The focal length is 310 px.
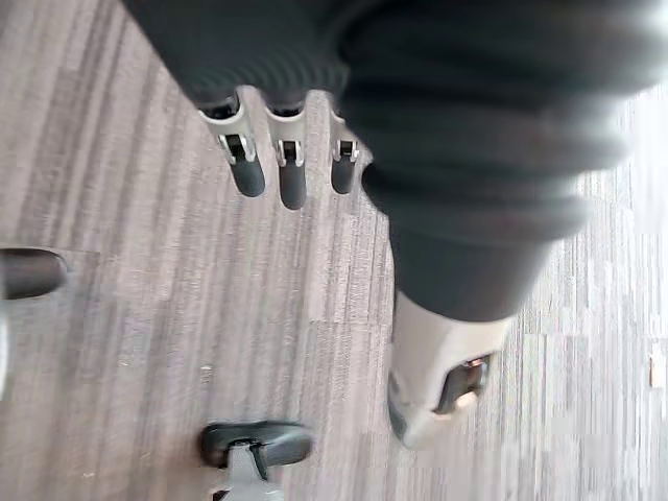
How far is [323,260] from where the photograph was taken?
2.121ft

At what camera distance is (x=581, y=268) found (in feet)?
3.49

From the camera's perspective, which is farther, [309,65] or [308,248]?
[308,248]

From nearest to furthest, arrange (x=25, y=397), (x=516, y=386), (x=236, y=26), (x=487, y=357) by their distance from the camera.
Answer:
(x=236, y=26) → (x=487, y=357) → (x=25, y=397) → (x=516, y=386)

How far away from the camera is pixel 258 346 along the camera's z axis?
583 mm

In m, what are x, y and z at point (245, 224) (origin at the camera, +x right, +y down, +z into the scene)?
(-0.179, -0.062, 0.588)

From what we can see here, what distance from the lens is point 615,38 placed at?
42mm

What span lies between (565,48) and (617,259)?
1493 millimetres

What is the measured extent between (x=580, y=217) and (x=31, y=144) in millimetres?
667

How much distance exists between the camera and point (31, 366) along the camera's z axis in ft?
1.48

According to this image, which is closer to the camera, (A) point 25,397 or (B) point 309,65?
(B) point 309,65

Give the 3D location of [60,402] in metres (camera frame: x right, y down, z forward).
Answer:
(-0.412, 0.210, 0.462)

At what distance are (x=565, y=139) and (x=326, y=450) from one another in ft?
2.29

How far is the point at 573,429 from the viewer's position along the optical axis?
99.7cm

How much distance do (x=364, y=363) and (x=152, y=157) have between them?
552 millimetres

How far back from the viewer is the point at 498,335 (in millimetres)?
82

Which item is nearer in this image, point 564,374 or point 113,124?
point 113,124

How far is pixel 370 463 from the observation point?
2.181 ft

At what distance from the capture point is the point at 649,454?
1220mm

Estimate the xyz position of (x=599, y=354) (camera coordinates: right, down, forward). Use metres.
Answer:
(0.874, 0.326, 1.085)

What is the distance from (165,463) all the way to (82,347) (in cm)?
22.6

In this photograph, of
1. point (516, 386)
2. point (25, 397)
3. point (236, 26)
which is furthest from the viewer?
point (516, 386)

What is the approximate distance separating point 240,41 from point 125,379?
1.931 feet
